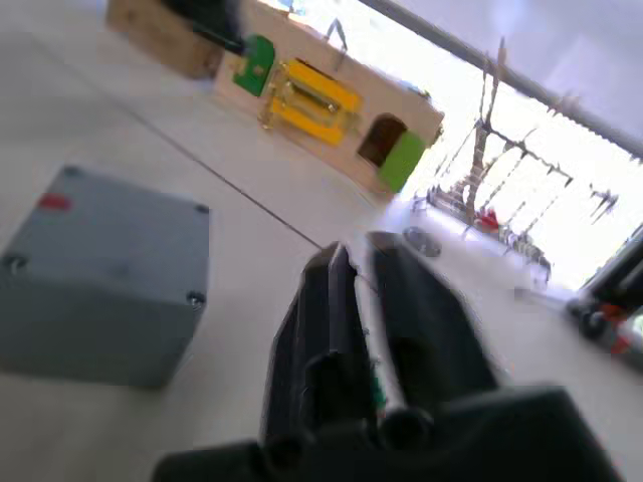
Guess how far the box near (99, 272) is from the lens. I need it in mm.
136 mm
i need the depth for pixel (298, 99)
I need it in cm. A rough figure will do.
56 cm
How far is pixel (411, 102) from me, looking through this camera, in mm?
538 mm
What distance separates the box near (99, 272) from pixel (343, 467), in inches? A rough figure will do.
5 in
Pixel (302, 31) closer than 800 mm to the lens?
yes
